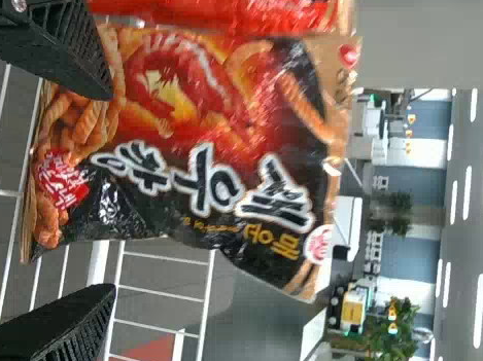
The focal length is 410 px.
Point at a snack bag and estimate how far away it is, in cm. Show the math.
Location: (214, 150)
Edges: (38, 128), (339, 170)
Size in pixels = √((339 - 38)² + (170 - 128)²) = 304 px
Actual size ≈ 18.9 cm
Depth = focal length × actual size / size in pixels = 410 × 18.9 / 304 = 25.5 cm
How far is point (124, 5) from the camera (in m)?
0.265
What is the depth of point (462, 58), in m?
1.630
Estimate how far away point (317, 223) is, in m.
0.245
